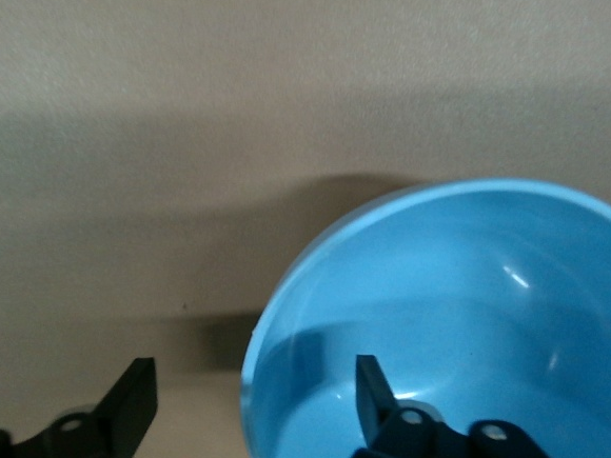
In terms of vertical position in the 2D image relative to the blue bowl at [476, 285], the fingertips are further down.
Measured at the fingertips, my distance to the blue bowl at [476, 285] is 0.093 meters.
